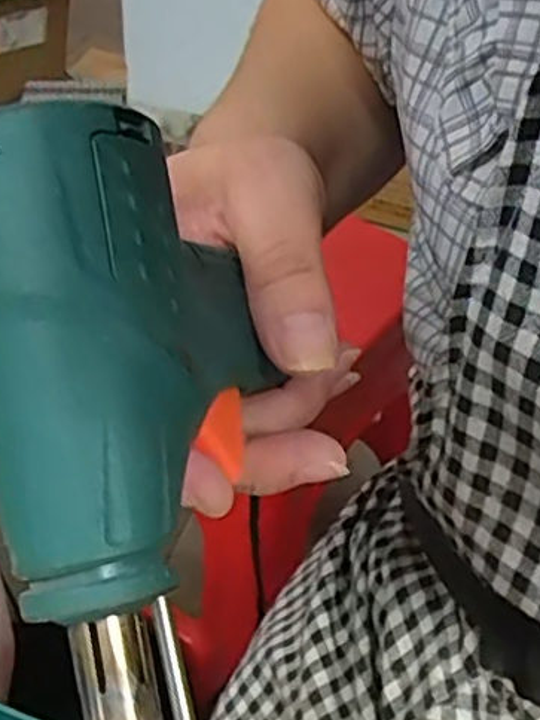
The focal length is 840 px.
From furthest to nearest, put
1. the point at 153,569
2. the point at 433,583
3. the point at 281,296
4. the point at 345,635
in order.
the point at 345,635 > the point at 433,583 > the point at 281,296 > the point at 153,569

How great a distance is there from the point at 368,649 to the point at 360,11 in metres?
0.235

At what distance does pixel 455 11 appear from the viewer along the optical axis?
9.01 inches

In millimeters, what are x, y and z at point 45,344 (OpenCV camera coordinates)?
(-37, -2, 136)

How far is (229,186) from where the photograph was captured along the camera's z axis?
21.1 cm

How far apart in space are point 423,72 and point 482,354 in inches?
3.37

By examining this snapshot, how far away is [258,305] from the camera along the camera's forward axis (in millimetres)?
200

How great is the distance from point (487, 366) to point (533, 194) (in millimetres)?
45

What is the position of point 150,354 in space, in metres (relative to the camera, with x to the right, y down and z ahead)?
(-0.020, -0.001, 0.139)

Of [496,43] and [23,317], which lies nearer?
[23,317]

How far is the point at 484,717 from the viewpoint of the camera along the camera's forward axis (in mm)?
266

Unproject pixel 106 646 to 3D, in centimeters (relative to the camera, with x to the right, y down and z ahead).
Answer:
(-2.7, 4.7, 13.5)

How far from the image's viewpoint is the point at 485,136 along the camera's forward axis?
0.218 m

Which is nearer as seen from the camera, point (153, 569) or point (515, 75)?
point (153, 569)

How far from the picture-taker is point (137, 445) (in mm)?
136

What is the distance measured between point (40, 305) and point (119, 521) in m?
0.037

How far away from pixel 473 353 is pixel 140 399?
0.112 metres

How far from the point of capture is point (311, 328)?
0.197 meters

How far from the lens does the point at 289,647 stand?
1.151 feet

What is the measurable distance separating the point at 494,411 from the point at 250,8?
5.604 feet

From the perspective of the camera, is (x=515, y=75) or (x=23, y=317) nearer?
(x=23, y=317)

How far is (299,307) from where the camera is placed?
19.9cm

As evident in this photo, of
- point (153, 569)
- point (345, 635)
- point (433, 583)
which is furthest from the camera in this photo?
point (345, 635)
